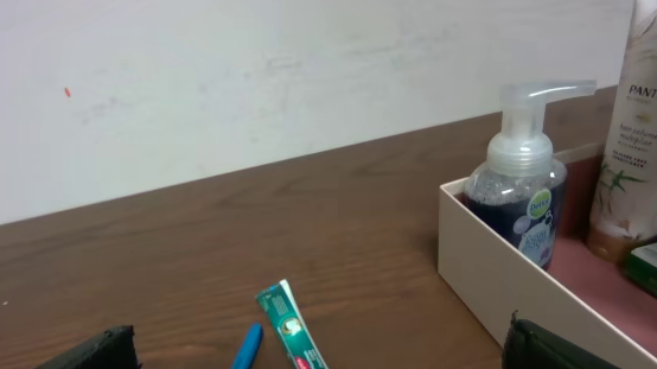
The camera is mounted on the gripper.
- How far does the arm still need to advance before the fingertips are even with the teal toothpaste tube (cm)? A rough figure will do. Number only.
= 20
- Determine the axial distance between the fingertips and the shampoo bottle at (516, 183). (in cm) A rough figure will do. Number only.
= 17
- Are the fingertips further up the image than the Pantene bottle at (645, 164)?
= no
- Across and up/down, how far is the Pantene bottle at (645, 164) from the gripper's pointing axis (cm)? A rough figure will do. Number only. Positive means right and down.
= 24, 2
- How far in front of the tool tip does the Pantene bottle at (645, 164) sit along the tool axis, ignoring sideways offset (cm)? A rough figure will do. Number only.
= 19
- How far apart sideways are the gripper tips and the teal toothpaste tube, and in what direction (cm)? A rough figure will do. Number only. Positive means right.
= -3
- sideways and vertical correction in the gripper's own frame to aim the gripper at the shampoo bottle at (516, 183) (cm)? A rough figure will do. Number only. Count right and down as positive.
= 14, 3
